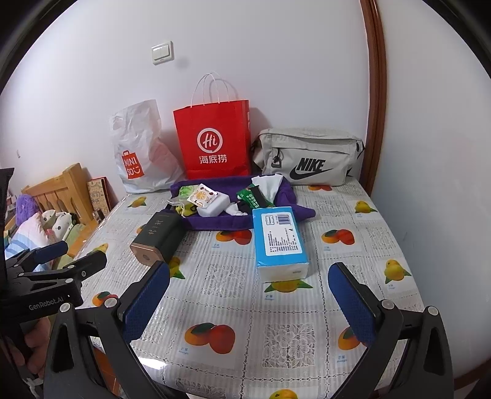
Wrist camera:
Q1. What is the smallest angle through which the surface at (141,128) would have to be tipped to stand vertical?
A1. About 4°.

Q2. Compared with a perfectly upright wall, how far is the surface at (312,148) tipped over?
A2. About 38°.

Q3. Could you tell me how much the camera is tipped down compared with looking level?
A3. About 33°.

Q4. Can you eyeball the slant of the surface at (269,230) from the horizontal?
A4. About 2°.

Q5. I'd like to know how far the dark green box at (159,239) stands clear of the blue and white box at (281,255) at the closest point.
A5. About 16.5 cm.

